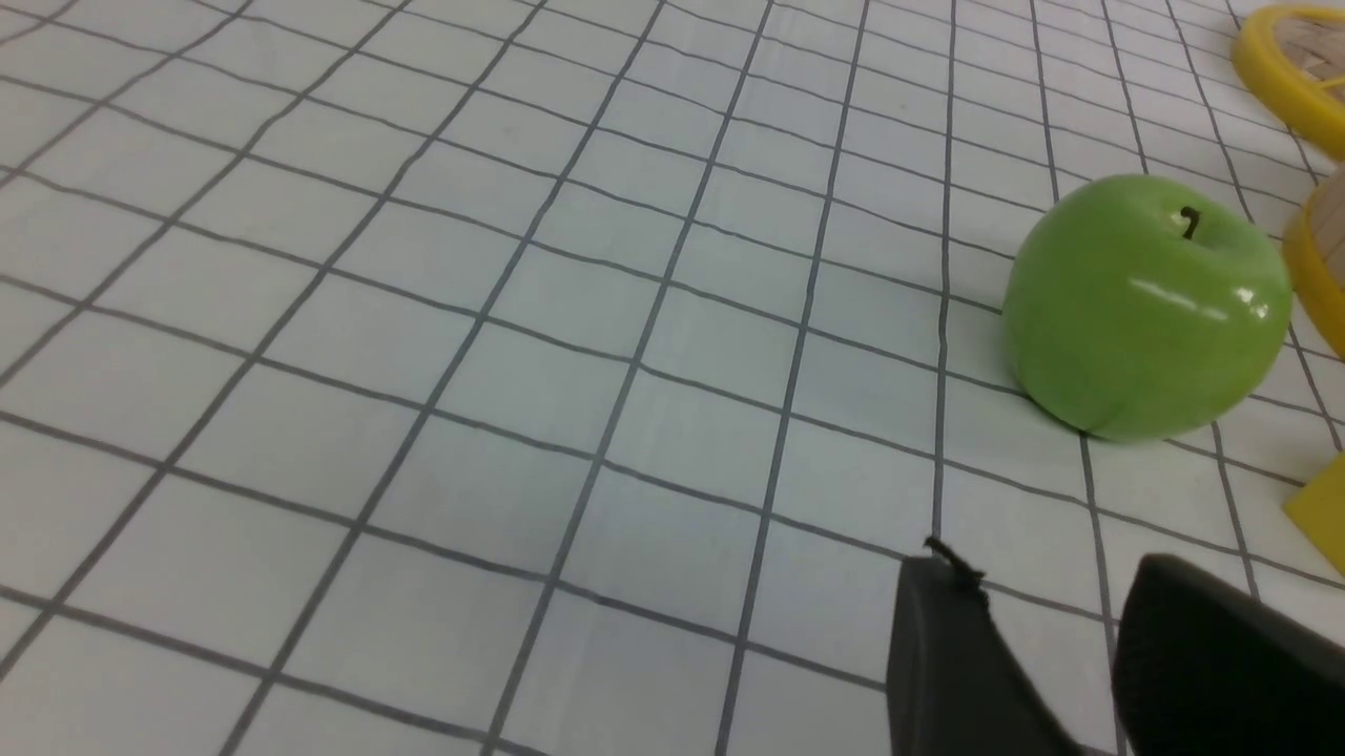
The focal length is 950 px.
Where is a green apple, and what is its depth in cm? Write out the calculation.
Pixel: (1145, 305)
Opposite edges: (1077, 428), (1207, 198)
Apparent size = √((1207 - 1077)² + (428 - 198)²) = 264 px
Physical size ≈ 7.8 cm
Distance = focal length · physical size / apparent size = 950 · 7.8 / 264 = 28.1 cm
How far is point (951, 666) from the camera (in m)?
0.091
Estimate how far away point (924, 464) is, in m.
0.283
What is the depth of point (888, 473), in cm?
27.9
